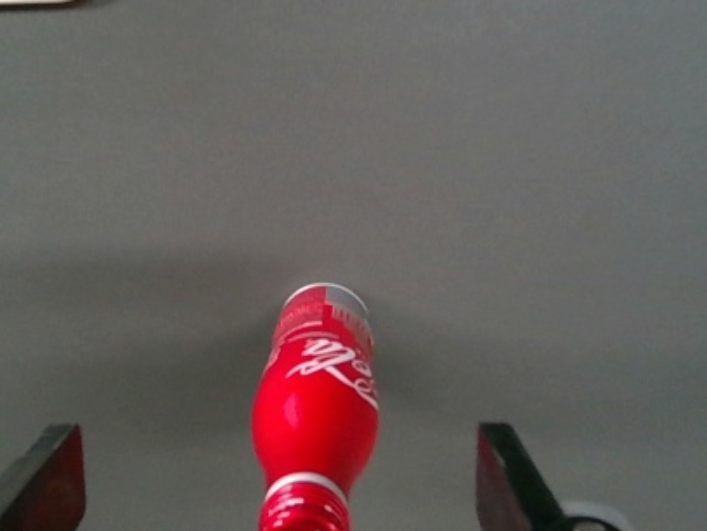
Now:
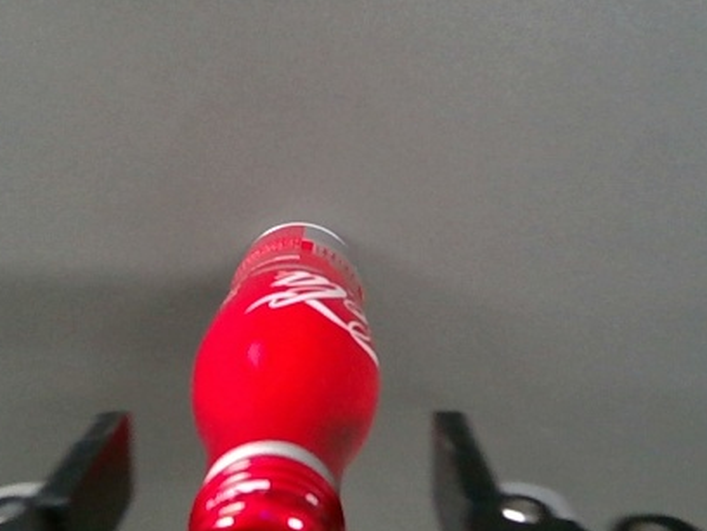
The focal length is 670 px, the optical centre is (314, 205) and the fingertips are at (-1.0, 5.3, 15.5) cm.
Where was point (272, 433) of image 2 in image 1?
[304, 467]
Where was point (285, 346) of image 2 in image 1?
[311, 403]
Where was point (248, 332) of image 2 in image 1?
[287, 392]
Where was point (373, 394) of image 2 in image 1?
[369, 438]
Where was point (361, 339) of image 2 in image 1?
[364, 392]
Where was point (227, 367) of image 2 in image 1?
[275, 417]
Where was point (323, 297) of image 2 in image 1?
[337, 363]
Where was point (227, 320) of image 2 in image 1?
[273, 380]
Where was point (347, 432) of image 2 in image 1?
[351, 464]
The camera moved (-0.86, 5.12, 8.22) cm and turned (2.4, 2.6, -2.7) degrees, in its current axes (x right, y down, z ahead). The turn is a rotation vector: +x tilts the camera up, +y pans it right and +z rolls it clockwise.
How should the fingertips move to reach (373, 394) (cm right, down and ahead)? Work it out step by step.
Same point in image 1: (369, 438)
Lens distortion: small
Without the rotation = (369, 438) rotated by (-2.4, -2.6, 2.7) degrees = (327, 471)
Disparity in y = 471 − 394 = 77 px
Pixels from centre = 471 − 205 = 266 px
Depth = (focal length × move down − pixels from centre × move ahead) / disparity = (670 × 5.12 − 266 × 8.22) / 77 = (3430.4 − 2186.52) / 77 = 1243.88 / 77 = 16.2 cm
Right of the camera = (x − centre x) × depth / focal length = (373 − 314) × 16.2 / 670 = 1.4 cm
Down from the camera = (y − centre y) × depth / focal length = (394 − 205) × 16.2 / 670 = 4.6 cm
Offset = (right, down, depth) − fingertips = (1.4, 4.6, 16.2) − (-1.0, 5.3, 15.5) = (2.4, -0.7, 0.7) cm
Between the fingers? maybe
